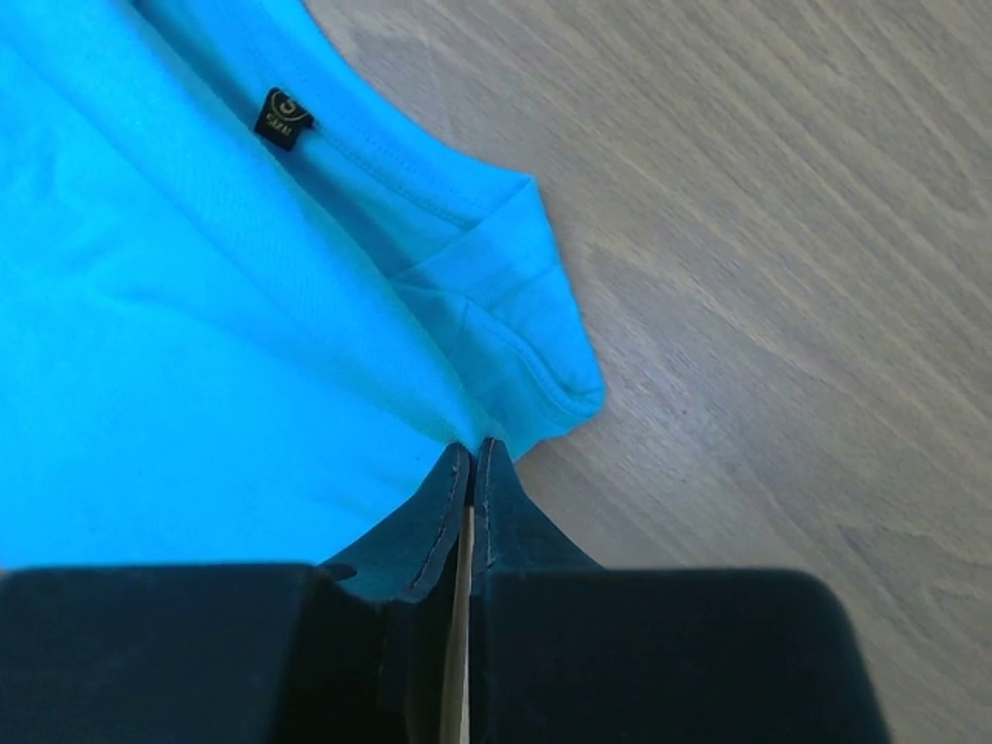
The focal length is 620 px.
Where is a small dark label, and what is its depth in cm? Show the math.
Location: (281, 123)
Endpoints: (263, 107), (298, 134)
Apparent size = sqrt((298 - 263)^2 + (134 - 107)^2) = 44 px
Real size: about 1.5 cm
Distance from the camera = focal length * real size / apparent size = 620 * 1.5 / 44 = 21.1 cm
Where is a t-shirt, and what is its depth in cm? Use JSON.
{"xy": [253, 332], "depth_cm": 21.2}
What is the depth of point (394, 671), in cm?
5.4
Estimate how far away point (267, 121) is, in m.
0.203
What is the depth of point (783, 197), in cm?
20.3
